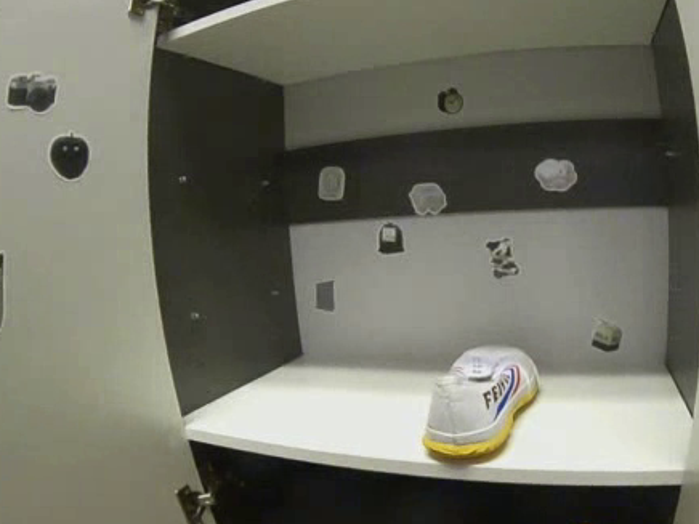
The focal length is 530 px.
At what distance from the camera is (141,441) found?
0.45 meters

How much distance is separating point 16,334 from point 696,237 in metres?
0.58

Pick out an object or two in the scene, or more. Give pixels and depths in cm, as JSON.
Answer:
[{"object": "open shoe cabinet", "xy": [440, 18], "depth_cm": 49.0}]

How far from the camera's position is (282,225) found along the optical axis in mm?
727

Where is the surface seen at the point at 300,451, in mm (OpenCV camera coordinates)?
(-49, 191, 430)

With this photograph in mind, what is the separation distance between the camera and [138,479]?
0.43 metres

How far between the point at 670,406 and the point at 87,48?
2.247 feet

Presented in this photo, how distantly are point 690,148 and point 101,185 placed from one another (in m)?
0.53

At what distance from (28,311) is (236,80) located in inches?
16.87

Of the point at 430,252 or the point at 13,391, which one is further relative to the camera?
the point at 430,252

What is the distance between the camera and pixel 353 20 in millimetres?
494

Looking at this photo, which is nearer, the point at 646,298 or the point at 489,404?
the point at 489,404

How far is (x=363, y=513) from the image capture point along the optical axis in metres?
0.57

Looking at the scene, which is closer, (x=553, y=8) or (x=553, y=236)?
(x=553, y=8)

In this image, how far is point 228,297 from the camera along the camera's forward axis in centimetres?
61.6

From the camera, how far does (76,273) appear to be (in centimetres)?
40.4

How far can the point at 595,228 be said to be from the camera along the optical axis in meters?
0.56

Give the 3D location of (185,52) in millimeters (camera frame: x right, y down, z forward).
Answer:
(-203, -281, 538)
